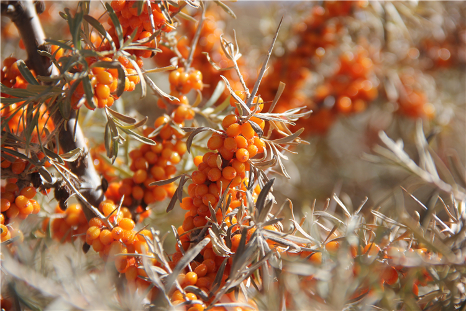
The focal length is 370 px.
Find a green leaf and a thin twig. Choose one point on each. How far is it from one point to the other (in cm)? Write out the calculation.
Green leaf: at (115, 22), depth ~ 17.6 cm
Thin twig: at (263, 68), depth ~ 18.5 cm
Gap across the image ~ 7.4 cm
Depth gap = 18.5 - 17.6 = 0.9 cm
Total distance = sqrt(gap across the image**2 + depth gap**2) = sqrt(7.4**2 + 0.9**2) = 7.5 cm
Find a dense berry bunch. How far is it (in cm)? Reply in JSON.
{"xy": [106, 83], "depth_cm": 18.4}
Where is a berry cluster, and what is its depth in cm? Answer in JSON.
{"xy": [207, 198], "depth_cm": 20.2}
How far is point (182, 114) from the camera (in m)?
0.259
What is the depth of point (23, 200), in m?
0.206
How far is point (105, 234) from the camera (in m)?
0.203
